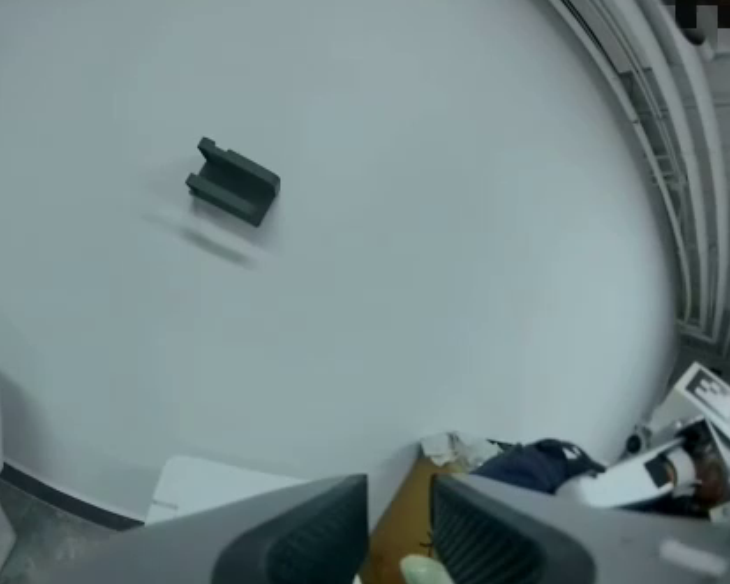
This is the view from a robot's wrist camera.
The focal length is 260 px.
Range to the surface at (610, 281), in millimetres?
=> It's about 1031 mm away.
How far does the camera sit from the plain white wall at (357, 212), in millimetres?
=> About 641 mm from the camera.
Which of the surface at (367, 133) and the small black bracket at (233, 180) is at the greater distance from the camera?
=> The surface at (367, 133) sits farther back.
